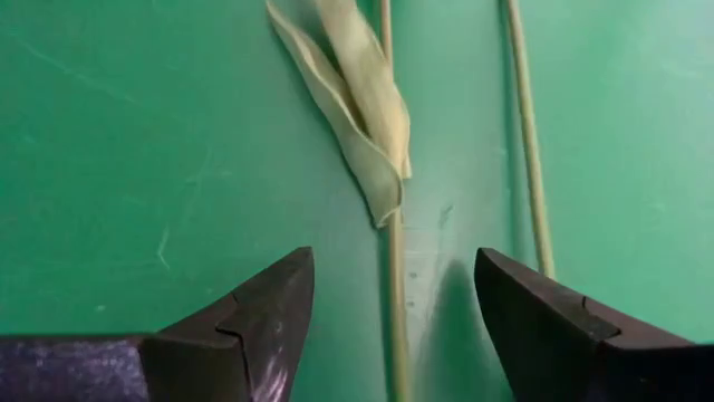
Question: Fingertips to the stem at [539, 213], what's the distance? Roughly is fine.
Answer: Around 0.06 metres, I'd say.

